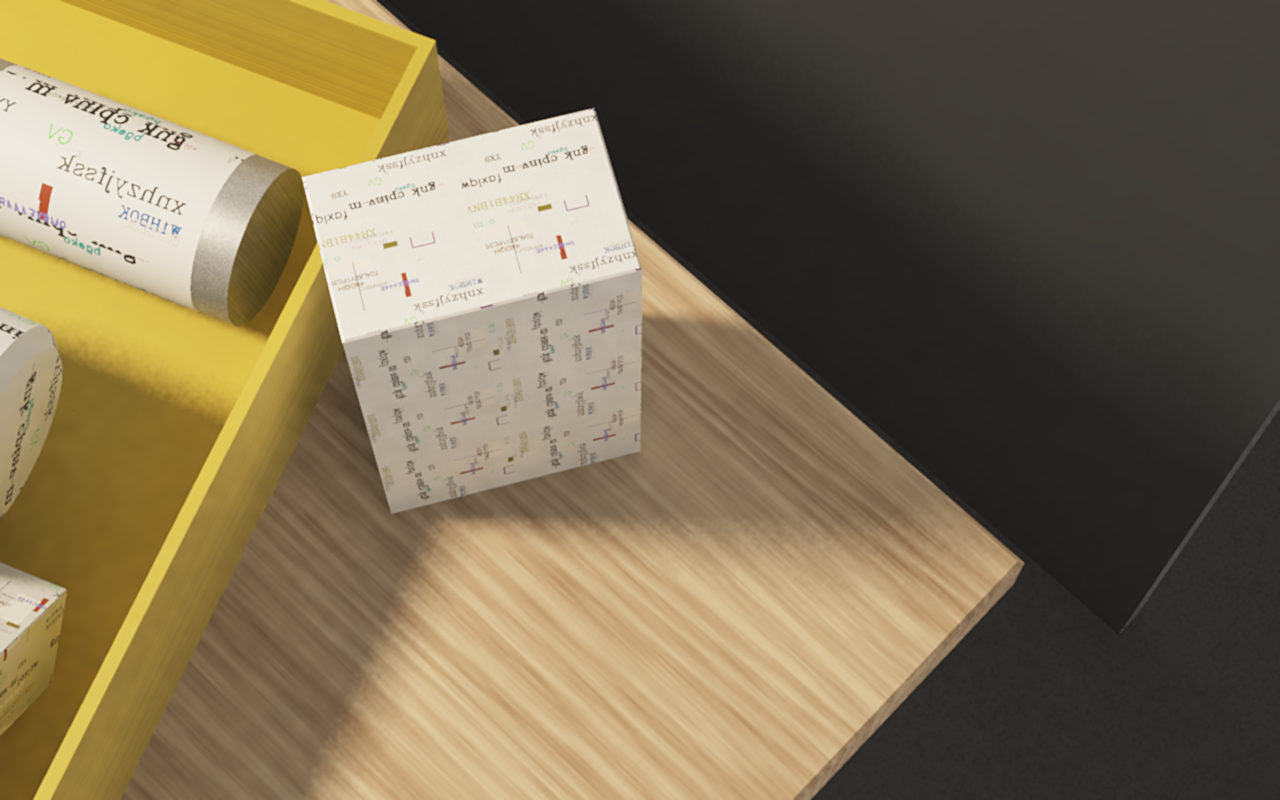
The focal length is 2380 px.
- Depth difference? pixel column 441, row 45 vs. pixel column 118, row 640. Give it in inches. Number only.
= 38
- Which has the larger depth value, pixel column 193, row 432 or the box located at column 486, row 307?
= pixel column 193, row 432
- In terms of distance from the camera, does pixel column 1052, row 10 exceed pixel column 337, row 368? (Y/N)
= Y
- Depth reading at pixel column 18, row 419 in inches? Number only.
= 33
- What is the distance between the camera and pixel column 124, row 307 in inches? Number only.
= 36
- How far apart are the box located at column 486, row 307 and pixel column 193, row 432 in real space, point to point in inches? Number only.
= 8
- Between pixel column 118, row 640 and pixel column 18, row 419, what's the distance in inches? Number only.
= 4
- Estimate, in the real 3D scene, the distance from pixel column 1052, row 10 to pixel column 441, row 45. Give it in inches. Number only.
= 30
